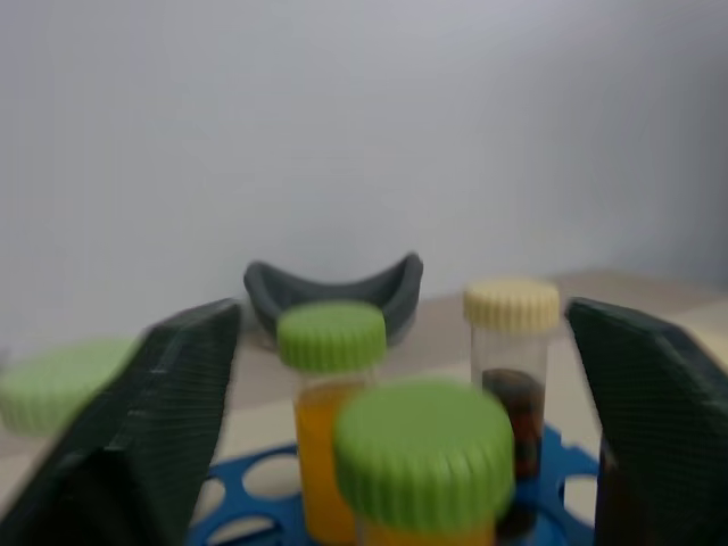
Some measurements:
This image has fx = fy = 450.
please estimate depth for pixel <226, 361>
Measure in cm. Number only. 8.8
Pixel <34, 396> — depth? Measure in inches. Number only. 4.4
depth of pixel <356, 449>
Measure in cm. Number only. 8.1
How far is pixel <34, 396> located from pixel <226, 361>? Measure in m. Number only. 0.062
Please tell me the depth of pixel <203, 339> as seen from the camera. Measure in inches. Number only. 3.0
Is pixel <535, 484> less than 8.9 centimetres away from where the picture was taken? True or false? False.
